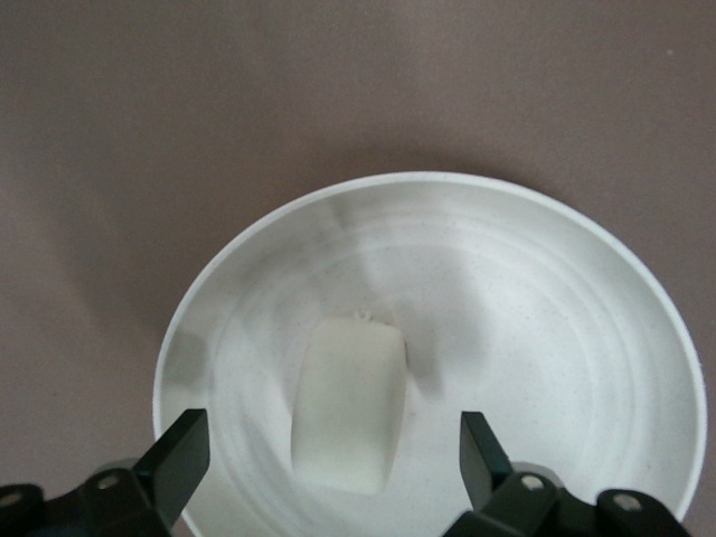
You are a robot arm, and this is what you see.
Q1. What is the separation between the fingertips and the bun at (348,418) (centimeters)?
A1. ~2.2 centimeters

